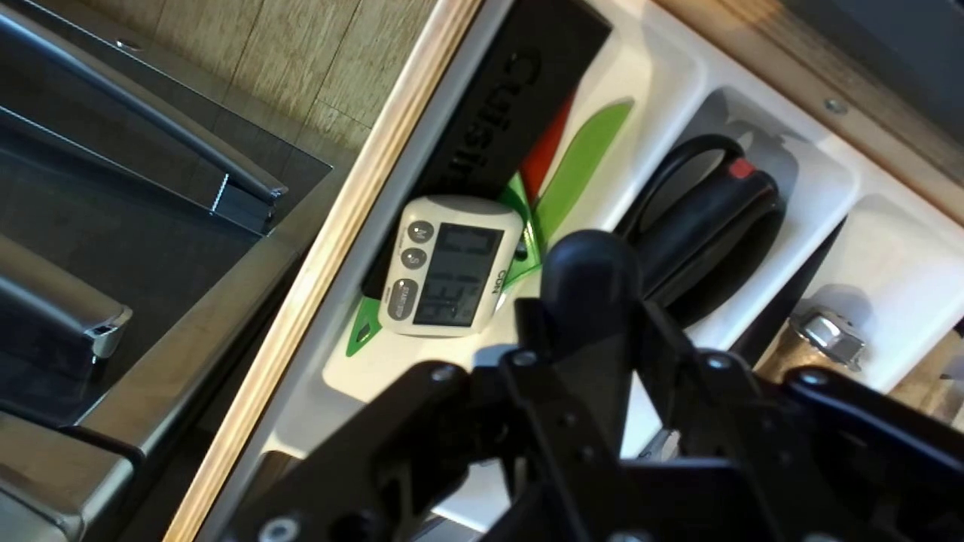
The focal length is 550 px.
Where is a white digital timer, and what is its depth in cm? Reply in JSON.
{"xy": [460, 230], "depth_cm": 26.8}
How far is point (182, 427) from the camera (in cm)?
34.0
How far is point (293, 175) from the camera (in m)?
0.753
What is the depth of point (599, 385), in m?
0.162
